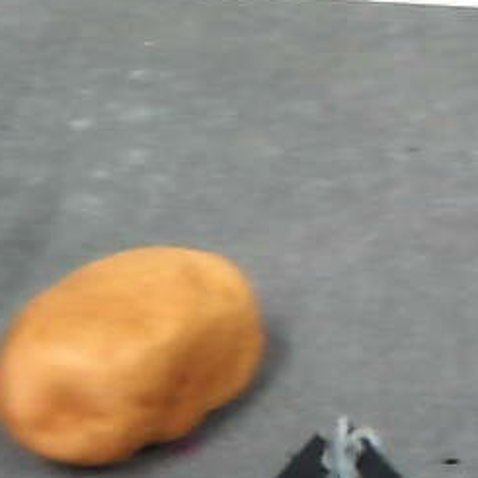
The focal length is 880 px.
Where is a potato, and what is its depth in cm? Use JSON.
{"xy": [131, 352], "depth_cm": 25.7}
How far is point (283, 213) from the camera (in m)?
0.424
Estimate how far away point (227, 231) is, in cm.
40.8
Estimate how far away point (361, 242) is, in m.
0.406
